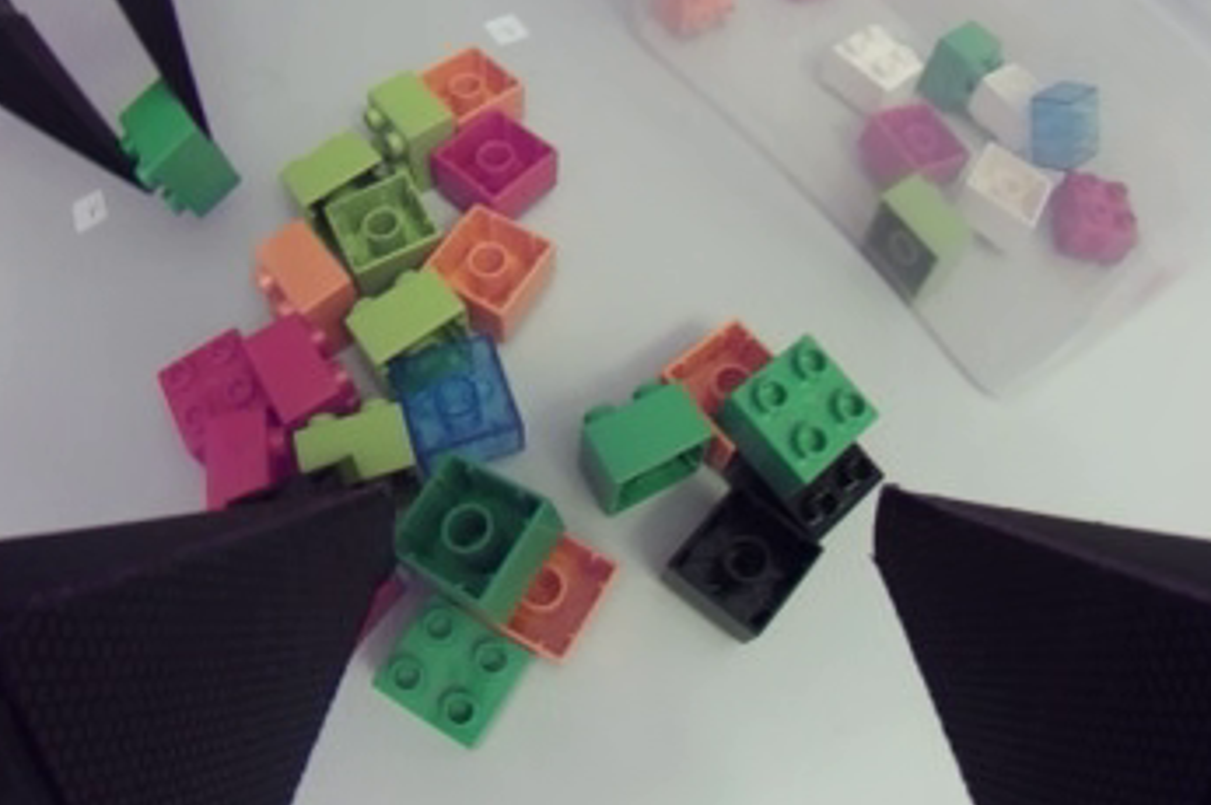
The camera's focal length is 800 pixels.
Which way should the translucent blue brick at pixel (1069, 99) slide to get closer to the centre of the photo, left or right?
Left.
If a visual-servo error is the translucent blue brick at pixel (1069, 99)'s pixel position minus the green brick at pixel (796, 414)'s, does the x part of that error point right or left?
Right.
To crop the green brick at pixel (796, 414) out of the photo while keeping the white two-stud brick at pixel (1006, 187), which edge should you trim from: top or bottom?
Bottom.
If the white two-stud brick at pixel (1006, 187) tows the green brick at pixel (796, 414) behind it, which way is the pair heading in the image, left or right?
Right.
